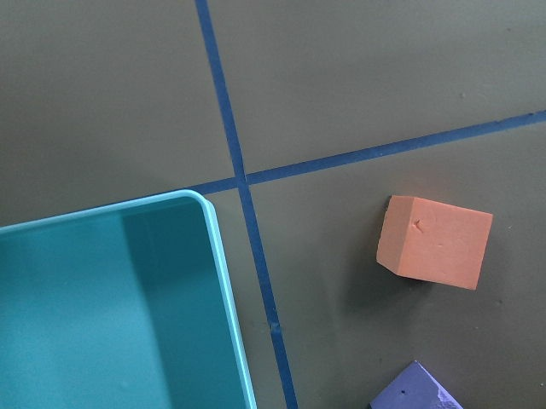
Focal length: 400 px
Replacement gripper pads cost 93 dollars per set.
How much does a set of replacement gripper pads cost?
93 dollars
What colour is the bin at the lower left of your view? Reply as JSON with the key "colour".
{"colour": "teal"}
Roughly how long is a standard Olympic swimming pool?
50 metres
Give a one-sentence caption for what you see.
Two foam-like blocks and a shallow bin sit on a grey surface marked with crossing tape lines.
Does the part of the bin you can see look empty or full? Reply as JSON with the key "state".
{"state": "empty"}
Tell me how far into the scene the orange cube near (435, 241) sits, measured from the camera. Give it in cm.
About 29.9 cm.
